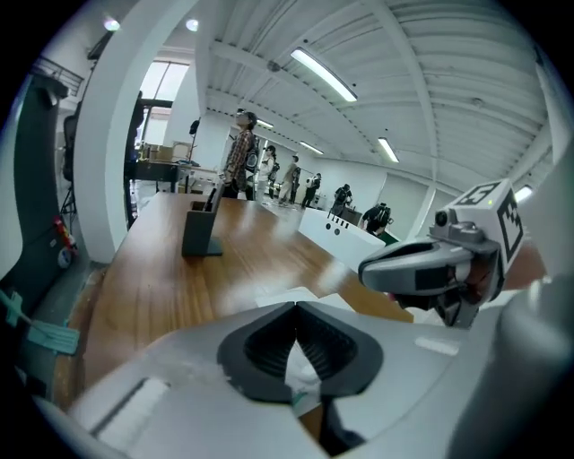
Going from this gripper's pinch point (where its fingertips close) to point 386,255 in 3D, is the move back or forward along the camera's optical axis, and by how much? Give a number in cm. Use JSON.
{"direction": "forward", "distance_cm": 2.3}

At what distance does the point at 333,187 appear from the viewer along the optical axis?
5.086m

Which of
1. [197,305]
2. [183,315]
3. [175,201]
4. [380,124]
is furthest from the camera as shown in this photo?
[380,124]

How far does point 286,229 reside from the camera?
59.4 cm

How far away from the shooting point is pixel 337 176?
5.038m

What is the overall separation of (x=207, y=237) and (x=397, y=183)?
5.259 metres

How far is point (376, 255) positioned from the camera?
14.0 centimetres

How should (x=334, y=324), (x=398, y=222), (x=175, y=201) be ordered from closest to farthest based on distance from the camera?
(x=334, y=324) < (x=175, y=201) < (x=398, y=222)

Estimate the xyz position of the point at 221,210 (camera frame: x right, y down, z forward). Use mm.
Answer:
(-298, -100, 554)

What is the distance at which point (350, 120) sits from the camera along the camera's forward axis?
249.0 cm

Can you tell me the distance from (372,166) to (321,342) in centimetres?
554.1

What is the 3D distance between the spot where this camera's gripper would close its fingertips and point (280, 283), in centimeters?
17.3

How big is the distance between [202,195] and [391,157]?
4.083 meters

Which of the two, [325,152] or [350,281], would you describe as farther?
[325,152]

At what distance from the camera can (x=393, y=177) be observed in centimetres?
371.4

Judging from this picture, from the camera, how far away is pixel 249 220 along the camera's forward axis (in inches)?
21.65

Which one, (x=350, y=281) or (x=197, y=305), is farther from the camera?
(x=350, y=281)

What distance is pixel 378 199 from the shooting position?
4.097 m

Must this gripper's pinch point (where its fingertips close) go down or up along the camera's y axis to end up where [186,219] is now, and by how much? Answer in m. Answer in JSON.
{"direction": "up", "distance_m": 0.079}

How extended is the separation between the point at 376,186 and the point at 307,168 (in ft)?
8.760

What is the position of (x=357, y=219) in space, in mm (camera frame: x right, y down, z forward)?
(2340, -480, 4442)

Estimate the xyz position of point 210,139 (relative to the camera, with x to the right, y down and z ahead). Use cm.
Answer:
(-298.1, -350.4, 405.6)

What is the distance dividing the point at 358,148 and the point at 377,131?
1.369m

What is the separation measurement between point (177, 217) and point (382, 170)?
212.57 inches

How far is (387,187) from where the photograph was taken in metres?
3.865

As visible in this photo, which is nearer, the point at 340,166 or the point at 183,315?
the point at 183,315

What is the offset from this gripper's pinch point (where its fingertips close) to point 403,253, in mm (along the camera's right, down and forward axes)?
(128, -29, 26)
